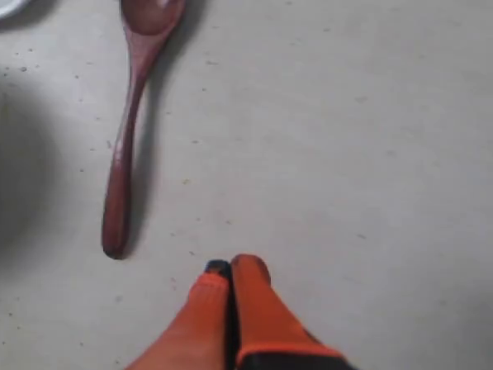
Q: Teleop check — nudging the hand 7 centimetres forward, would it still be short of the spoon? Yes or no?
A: Yes
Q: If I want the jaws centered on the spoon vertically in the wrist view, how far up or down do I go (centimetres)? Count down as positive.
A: -7.8
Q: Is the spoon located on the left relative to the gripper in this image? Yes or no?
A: Yes
